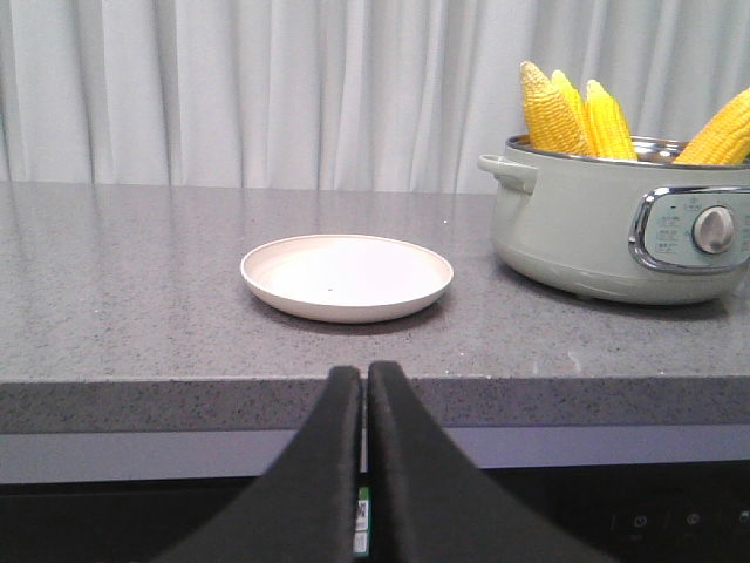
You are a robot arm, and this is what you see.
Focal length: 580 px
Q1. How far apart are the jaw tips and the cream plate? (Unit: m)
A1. 0.436

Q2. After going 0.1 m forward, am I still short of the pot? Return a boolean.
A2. True

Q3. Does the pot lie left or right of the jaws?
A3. right

